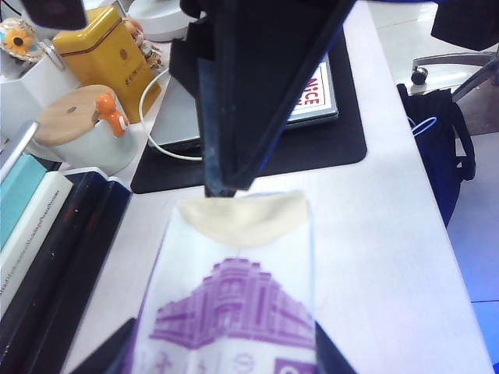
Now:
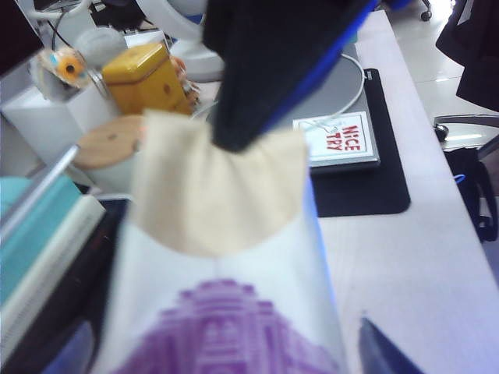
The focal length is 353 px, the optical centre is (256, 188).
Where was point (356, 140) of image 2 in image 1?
[316, 93]
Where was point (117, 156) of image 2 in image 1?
[77, 129]
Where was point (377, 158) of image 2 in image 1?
[335, 110]
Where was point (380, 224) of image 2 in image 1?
[338, 174]
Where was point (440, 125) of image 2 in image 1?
[419, 68]
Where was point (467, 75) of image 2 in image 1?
[441, 13]
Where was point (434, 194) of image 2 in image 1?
[390, 141]
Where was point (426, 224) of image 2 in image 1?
[381, 171]
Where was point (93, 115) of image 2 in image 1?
[51, 89]
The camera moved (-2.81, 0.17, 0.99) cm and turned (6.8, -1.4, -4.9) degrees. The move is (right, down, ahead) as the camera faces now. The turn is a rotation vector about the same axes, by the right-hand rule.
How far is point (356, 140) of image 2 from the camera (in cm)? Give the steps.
In image 1: (316, 93)
Lens distortion: small
With the camera's turn undone = (316, 93) rotated by (-6.8, 1.4, 4.9) degrees = (329, 142)
Shift in x = 329 - 356 = -27 px
Pixels from centre = 329 - 256 = 73 px
Depth = (focal length * move right - pixels from centre * move ahead) / shift = (353 * (-2.81) - 73 * 0.99) / (-27) = (-991.93 - 72.27) / (-27) = -1064.2 / (-27) = 39.4 cm
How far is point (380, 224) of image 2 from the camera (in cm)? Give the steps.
In image 1: (338, 174)
Lens distortion: small
With the camera's turn undone = (338, 174) rotated by (-6.8, 1.4, 4.9) degrees = (347, 223)
Shift in x = 347 - 380 = -33 px
Pixels from centre = 347 - 256 = 91 px
Depth = (focal length * move right - pixels from centre * move ahead) / shift = (353 * (-2.81) - 91 * 0.99) / (-33) = (-991.93 - 90.09) / (-33) = -1082.02 / (-33) = 32.8 cm
